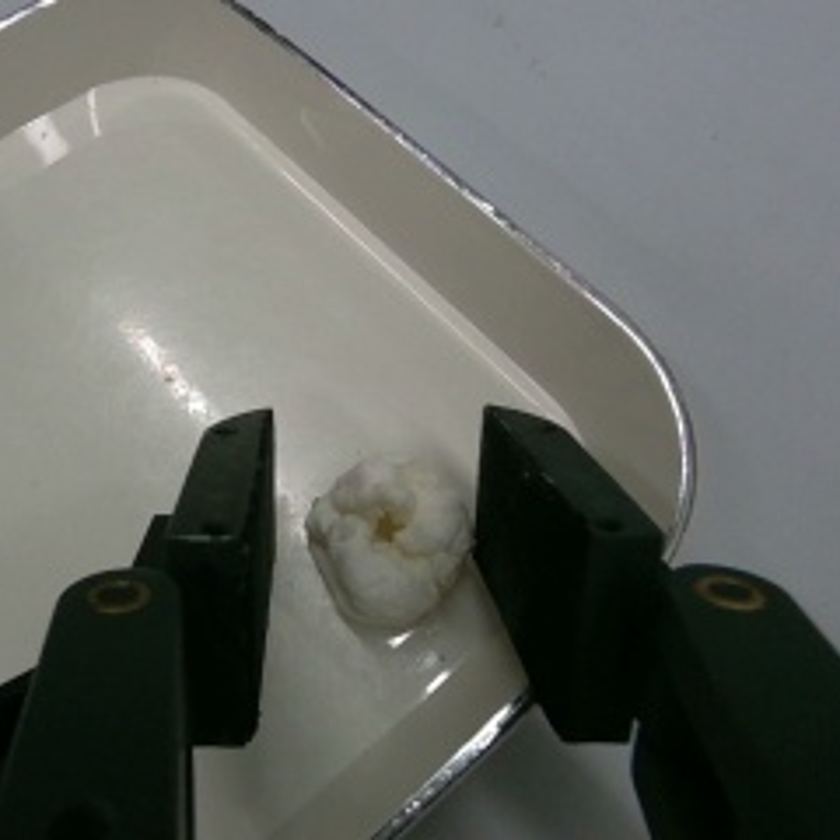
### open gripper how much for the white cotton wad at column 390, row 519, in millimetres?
22 mm

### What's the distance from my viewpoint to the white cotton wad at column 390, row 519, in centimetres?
10.4 cm

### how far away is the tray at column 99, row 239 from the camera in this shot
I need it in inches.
5.6 in

